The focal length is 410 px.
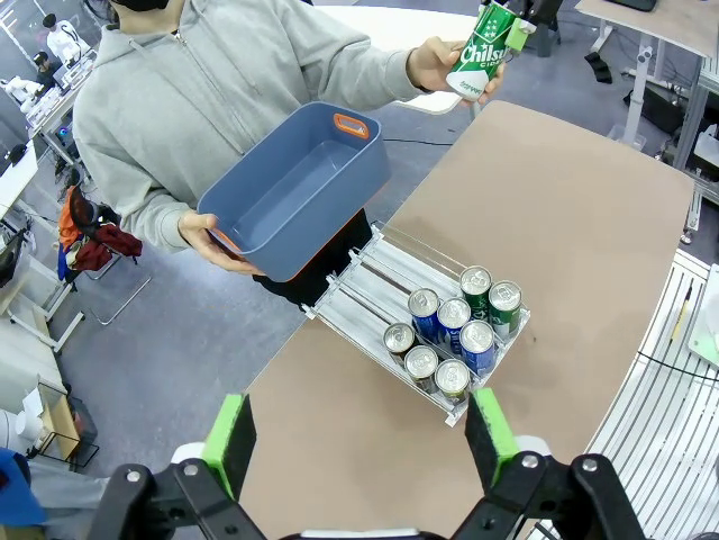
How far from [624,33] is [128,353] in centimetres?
429.6

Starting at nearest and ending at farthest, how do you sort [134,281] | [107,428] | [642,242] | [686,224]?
[642,242], [686,224], [107,428], [134,281]

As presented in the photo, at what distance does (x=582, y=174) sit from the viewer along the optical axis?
0.816 meters

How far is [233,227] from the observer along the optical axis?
0.720 meters

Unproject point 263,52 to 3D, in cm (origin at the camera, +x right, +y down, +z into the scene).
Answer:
(-18.1, -41.4, 66.6)

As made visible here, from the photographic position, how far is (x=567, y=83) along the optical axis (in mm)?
2233

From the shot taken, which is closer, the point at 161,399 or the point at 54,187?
the point at 161,399

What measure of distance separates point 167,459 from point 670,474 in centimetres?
201.4

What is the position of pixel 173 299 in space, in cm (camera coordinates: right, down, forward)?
(-110.3, 15.3, 222.0)

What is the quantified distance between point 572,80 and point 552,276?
7.409 feet

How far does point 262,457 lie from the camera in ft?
2.358

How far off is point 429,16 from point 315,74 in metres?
0.946

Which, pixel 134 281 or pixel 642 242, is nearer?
pixel 642 242

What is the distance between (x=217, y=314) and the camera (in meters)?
2.070

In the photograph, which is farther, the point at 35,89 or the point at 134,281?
the point at 35,89

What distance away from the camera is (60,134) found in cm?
377.2

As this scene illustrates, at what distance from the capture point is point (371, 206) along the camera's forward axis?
2.167 m

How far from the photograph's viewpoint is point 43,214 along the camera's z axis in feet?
11.113

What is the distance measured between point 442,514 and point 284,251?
497 millimetres

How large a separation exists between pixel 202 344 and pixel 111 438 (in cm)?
81.0

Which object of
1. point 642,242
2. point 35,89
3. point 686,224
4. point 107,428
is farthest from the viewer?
point 35,89

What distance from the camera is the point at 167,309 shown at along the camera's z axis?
7.205 ft

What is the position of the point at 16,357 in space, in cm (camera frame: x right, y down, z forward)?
(-202.5, 49.1, 172.3)
